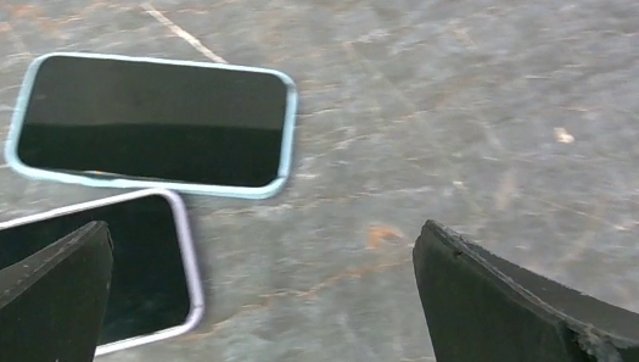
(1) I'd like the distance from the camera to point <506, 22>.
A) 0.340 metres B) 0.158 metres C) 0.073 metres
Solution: A
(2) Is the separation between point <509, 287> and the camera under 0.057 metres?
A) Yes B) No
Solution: B
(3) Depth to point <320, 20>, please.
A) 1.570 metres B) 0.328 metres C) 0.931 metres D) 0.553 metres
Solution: B
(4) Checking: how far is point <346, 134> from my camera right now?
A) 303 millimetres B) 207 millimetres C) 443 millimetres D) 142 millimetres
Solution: A
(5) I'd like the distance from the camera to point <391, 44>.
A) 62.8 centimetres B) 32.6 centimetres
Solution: B
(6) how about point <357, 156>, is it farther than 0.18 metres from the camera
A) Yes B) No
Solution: A
